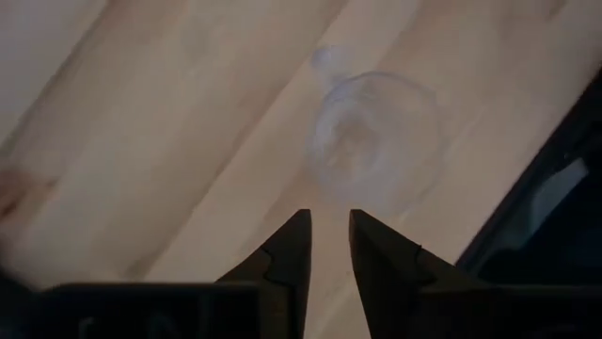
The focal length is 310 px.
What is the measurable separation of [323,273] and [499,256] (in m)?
0.154

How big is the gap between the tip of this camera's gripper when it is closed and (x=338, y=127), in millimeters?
138

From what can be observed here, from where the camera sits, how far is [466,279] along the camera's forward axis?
61mm

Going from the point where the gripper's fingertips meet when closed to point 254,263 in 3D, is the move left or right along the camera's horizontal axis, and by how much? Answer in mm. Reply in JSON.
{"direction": "left", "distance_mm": 21}

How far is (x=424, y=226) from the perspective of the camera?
0.822 feet

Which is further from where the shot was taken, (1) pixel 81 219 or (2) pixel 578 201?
(2) pixel 578 201

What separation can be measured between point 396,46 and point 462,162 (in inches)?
4.22

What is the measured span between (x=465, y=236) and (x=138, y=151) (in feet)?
0.883

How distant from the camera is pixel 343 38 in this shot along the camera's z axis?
23.0 centimetres

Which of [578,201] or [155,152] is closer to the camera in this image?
[155,152]

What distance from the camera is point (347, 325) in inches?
9.92

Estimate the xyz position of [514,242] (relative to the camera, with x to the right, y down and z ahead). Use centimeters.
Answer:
(18.1, 6.0, 25.9)

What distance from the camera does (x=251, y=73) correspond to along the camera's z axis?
0.226 metres

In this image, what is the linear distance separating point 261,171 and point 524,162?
219 mm

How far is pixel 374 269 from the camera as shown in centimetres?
7.8

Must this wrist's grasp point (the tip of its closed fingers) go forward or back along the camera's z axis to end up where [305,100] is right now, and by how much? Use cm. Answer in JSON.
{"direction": "forward", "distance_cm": 12.2}

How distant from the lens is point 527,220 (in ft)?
0.848

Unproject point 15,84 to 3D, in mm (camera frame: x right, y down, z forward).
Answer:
(-203, -63, 213)

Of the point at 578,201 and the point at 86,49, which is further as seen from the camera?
the point at 578,201

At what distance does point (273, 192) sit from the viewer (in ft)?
0.773

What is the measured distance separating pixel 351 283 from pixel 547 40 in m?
0.255

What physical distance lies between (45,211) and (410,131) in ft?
0.926

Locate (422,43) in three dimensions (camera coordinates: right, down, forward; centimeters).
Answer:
(9.3, -10.0, 23.6)

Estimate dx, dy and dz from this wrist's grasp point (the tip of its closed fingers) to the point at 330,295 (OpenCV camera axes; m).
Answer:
(0.012, 0.081, 0.139)

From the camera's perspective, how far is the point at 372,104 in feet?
0.776
